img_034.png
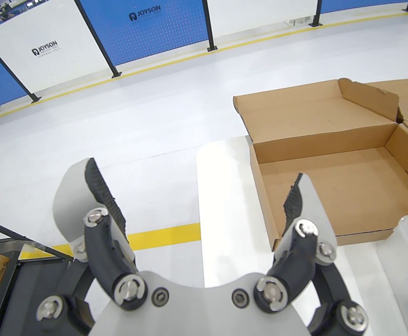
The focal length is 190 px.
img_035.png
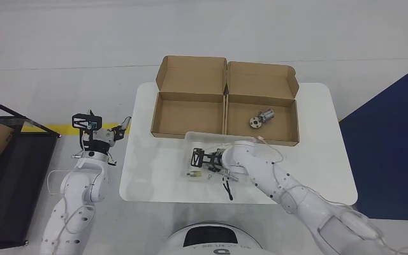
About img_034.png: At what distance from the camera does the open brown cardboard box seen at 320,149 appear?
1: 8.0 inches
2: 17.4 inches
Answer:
2
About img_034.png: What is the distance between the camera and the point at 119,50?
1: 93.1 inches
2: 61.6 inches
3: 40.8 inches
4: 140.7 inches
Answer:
1
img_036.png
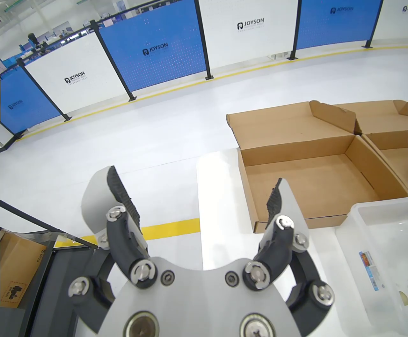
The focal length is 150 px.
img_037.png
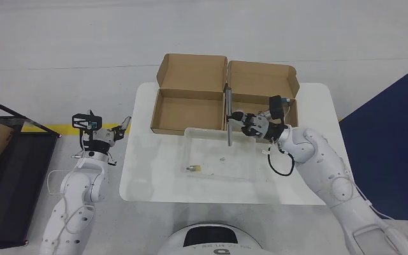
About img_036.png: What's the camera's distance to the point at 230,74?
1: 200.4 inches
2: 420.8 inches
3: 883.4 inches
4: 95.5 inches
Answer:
4
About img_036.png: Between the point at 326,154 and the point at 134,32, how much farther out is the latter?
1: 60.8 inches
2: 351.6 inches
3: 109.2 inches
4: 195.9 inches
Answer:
1
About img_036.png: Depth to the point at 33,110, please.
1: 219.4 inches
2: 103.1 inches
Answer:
2
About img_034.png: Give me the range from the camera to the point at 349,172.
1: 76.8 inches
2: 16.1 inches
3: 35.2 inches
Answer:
2
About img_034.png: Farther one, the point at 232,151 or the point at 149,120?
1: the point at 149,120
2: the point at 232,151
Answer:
1
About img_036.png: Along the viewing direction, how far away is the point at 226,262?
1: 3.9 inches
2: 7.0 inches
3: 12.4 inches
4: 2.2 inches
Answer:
3
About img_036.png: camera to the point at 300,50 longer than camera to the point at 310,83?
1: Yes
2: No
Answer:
1
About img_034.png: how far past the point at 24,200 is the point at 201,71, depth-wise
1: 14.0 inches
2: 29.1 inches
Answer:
2
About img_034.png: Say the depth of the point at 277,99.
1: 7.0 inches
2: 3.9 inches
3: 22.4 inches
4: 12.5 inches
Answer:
3
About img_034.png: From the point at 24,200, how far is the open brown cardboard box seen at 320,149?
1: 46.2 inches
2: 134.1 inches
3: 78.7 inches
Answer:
3
